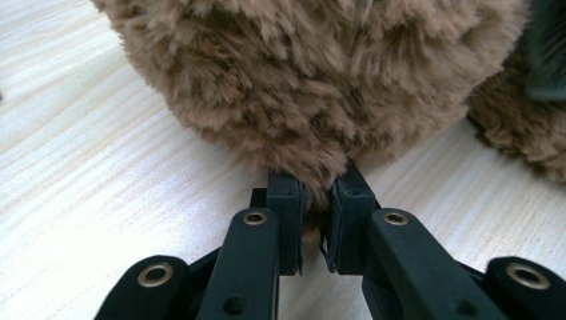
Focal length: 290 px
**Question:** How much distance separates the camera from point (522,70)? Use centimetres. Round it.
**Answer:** 11

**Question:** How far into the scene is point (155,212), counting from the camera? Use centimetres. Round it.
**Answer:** 11

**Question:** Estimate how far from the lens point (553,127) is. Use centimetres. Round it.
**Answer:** 11

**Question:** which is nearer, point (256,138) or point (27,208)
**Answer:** point (256,138)

